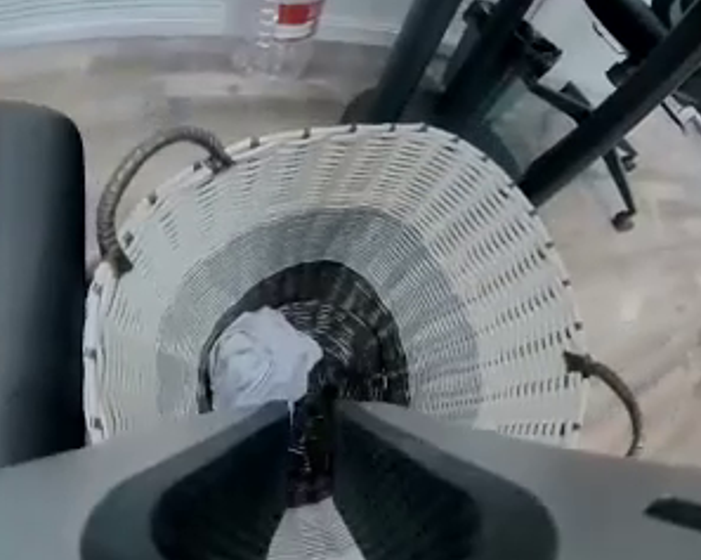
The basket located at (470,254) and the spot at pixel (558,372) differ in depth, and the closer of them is the spot at pixel (558,372).
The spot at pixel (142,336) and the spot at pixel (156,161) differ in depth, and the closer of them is the spot at pixel (142,336).
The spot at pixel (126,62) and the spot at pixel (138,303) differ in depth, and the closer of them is the spot at pixel (138,303).
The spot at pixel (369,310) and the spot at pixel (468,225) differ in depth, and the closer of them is the spot at pixel (468,225).
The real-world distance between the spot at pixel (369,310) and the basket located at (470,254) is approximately 20.9 cm.
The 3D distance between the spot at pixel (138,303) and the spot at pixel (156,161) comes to 57.7 cm.
